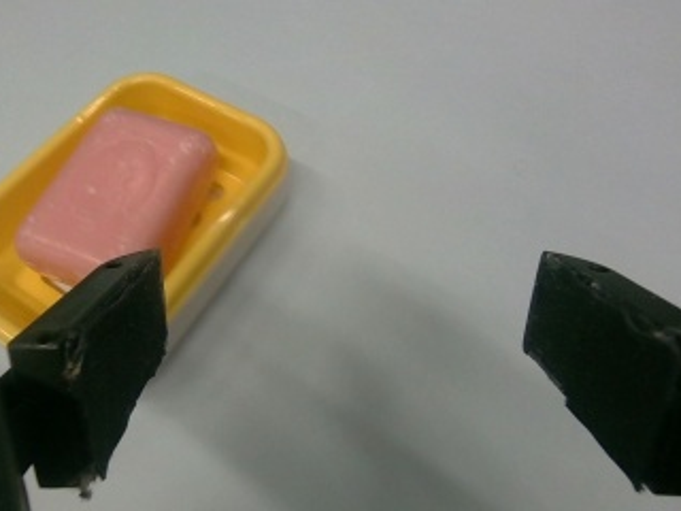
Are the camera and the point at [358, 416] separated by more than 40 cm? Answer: nope
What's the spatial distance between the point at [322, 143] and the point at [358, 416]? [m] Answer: 0.137 m
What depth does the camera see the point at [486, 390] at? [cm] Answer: 19.1 cm
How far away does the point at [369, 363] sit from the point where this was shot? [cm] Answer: 19.2 cm
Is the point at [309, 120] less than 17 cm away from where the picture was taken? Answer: nope
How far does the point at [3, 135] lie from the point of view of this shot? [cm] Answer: 22.9 cm
